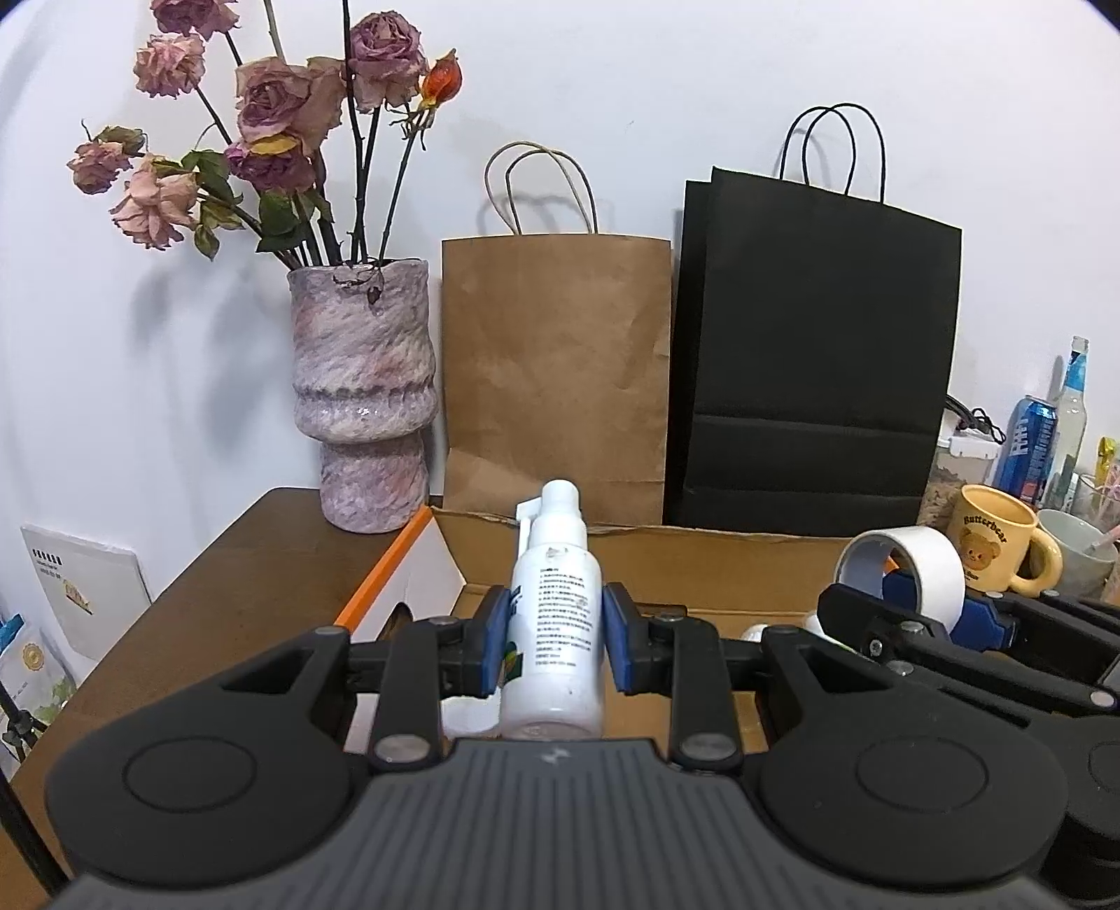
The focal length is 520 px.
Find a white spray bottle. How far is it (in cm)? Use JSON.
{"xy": [557, 617], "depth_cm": 13.3}
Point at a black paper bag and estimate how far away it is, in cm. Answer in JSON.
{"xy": [816, 351], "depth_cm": 38.2}
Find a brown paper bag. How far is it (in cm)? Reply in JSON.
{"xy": [557, 372], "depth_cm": 44.3}
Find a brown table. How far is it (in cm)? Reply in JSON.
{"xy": [232, 575], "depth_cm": 37.5}
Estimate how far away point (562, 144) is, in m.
0.425
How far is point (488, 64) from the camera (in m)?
0.393
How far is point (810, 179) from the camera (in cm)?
42.3
